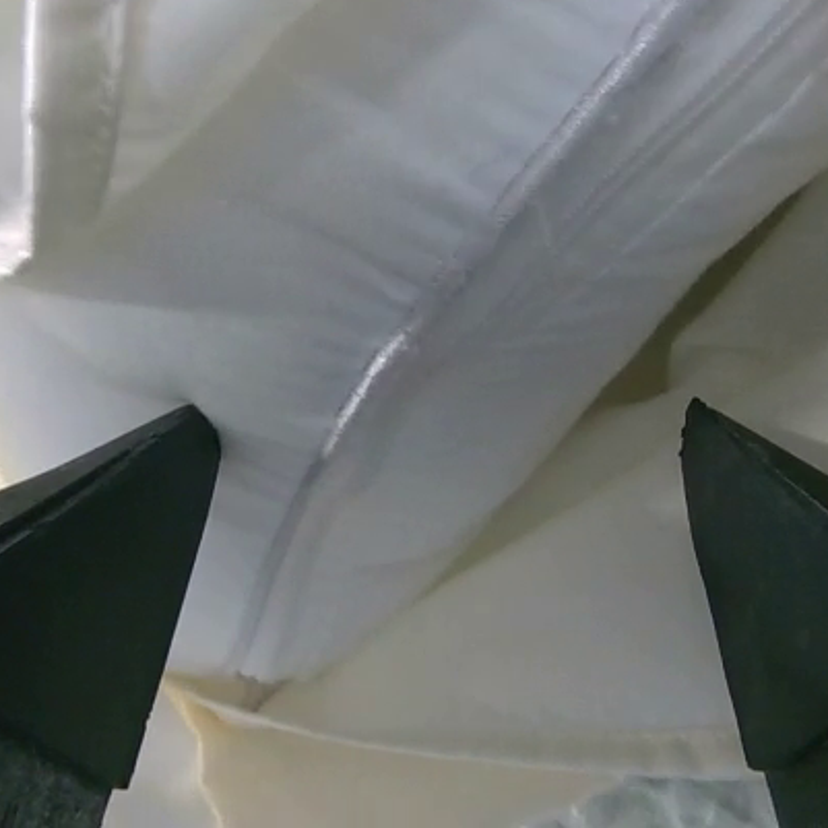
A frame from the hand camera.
How far am I from the white pillow at (480,188), measured at the fingertips (inches)? 2.2 in
